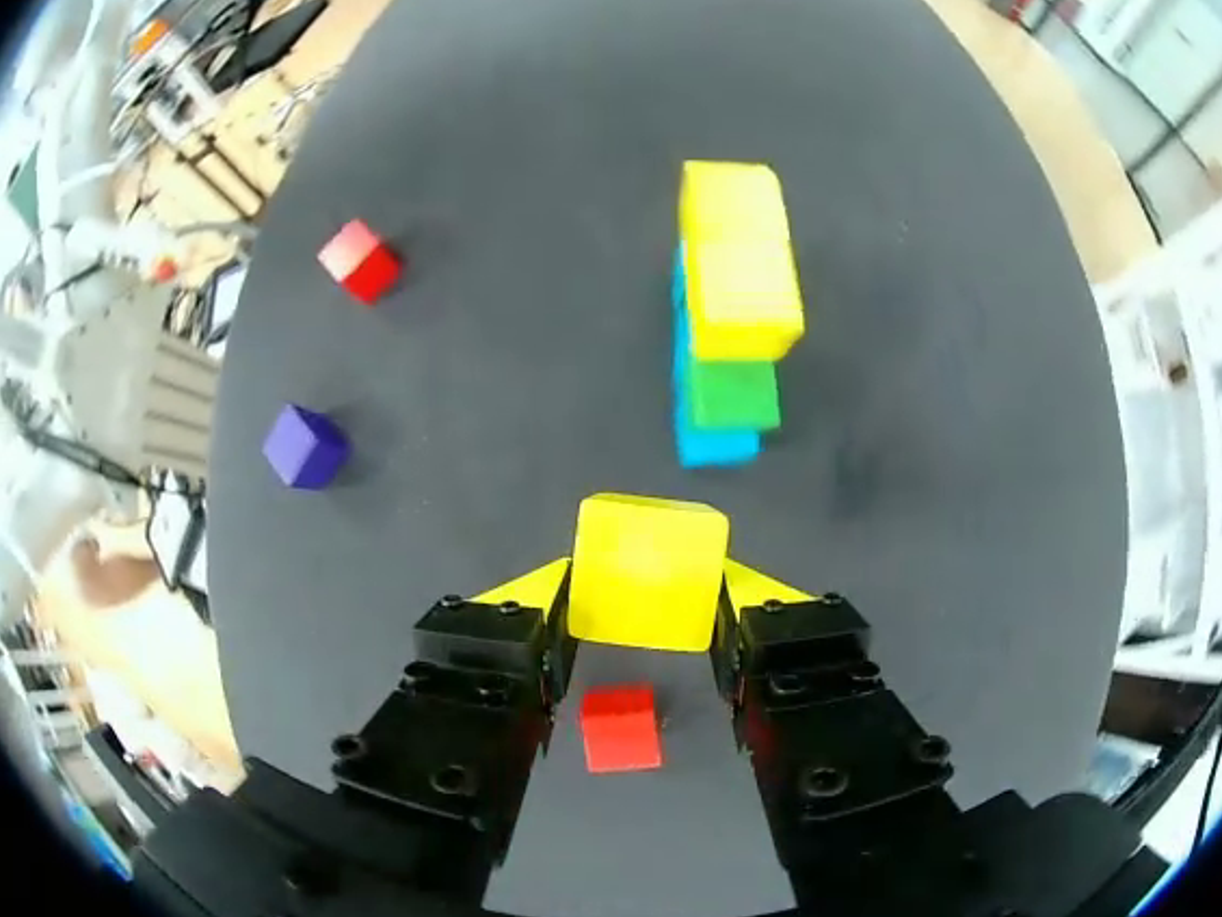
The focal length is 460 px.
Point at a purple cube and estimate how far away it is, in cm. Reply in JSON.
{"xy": [306, 446], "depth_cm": 16.6}
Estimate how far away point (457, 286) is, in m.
0.22
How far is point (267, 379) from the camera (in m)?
0.20
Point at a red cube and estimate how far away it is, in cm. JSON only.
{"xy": [357, 260], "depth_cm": 18.9}
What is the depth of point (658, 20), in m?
0.28
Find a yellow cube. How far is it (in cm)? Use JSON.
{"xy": [647, 554], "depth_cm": 8.6}
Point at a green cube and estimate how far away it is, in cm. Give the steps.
Pixel: (734, 396)
Edges: (688, 392), (776, 397)
Apparent size = √((776 - 688)² + (397 - 392)²) = 88 px
Real size ≈ 3.0 cm
Depth = focal length · real size / apparent size = 460 · 3.0 / 88 = 15.7 cm
